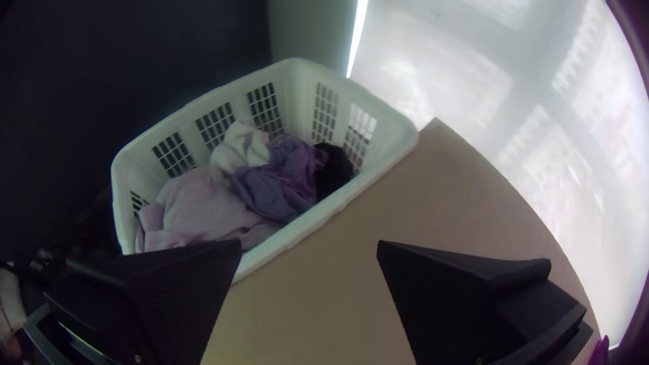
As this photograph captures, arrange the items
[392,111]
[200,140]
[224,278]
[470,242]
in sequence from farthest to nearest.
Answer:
[200,140], [392,111], [470,242], [224,278]

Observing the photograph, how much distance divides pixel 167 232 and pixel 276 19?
40.66 inches

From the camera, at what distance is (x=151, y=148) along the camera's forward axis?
457mm

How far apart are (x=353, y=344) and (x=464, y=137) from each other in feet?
2.15

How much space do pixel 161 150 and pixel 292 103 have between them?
1.250ft

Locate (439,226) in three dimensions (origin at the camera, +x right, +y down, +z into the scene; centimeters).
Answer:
(20.5, 6.1, 31.8)

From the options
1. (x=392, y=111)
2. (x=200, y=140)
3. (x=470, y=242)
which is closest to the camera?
(x=470, y=242)

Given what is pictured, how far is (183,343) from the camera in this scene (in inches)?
2.17

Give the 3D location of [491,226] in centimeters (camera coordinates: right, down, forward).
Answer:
(32.3, 7.0, 31.4)

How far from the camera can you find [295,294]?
0.883ft

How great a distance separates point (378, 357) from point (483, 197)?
33.2 cm

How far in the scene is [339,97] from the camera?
1.724 ft

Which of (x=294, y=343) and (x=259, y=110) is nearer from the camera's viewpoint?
(x=294, y=343)

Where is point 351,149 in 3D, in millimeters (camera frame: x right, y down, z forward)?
(110, -94, 578)

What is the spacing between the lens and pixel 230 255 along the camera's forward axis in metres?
0.09

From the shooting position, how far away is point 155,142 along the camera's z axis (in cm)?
45.7

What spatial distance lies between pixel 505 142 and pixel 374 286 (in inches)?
23.08

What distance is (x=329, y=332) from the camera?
24.3 cm

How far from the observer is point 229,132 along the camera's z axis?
1.880 ft

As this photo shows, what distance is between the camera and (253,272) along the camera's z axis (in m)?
0.28

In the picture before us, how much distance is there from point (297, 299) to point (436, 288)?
0.778 feet

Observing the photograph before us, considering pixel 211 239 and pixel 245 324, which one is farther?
pixel 211 239

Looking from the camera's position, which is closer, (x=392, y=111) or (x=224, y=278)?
(x=224, y=278)
